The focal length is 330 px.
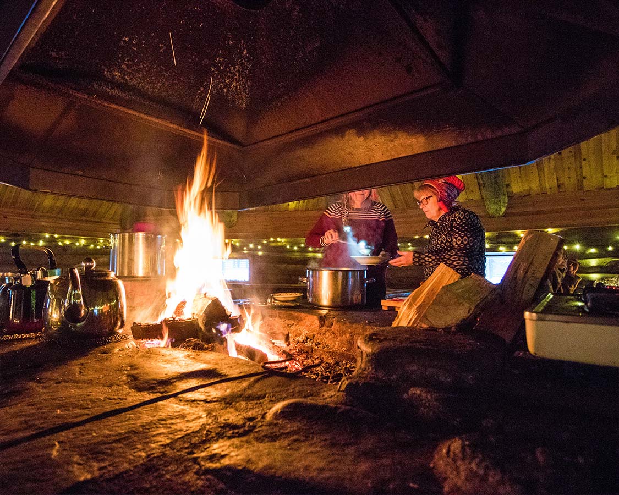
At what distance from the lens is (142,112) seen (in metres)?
2.39

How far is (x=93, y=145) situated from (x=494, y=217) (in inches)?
283

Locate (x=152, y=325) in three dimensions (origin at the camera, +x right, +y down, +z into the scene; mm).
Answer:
(-1229, 614, 2572)

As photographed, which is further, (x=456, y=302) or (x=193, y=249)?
(x=193, y=249)

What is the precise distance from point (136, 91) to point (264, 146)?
111cm

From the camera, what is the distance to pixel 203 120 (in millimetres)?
2758

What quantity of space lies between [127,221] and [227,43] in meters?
6.94

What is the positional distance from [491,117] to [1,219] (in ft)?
32.3

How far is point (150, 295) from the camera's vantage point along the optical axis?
12.2 feet

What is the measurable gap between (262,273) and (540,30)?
8430 millimetres

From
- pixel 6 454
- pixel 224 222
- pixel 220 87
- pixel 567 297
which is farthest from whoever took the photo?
pixel 224 222

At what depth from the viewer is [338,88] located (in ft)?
7.50

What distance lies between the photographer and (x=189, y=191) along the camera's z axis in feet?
11.8

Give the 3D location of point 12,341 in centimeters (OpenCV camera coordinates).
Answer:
(-219, 70, 243)

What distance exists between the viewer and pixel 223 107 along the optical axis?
2.66 metres

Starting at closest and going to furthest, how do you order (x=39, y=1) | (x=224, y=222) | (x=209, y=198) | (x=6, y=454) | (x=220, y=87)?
(x=6, y=454), (x=39, y=1), (x=220, y=87), (x=209, y=198), (x=224, y=222)

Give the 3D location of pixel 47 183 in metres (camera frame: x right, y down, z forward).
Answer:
(-2.20, -0.54, 2.75)

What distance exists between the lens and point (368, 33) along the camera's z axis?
1893 mm

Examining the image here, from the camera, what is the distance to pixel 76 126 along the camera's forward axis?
2508 mm

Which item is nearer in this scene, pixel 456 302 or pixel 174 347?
pixel 456 302

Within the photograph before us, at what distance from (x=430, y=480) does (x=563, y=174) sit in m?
7.12

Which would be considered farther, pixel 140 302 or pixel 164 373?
pixel 140 302

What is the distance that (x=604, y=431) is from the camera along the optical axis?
3.40 feet
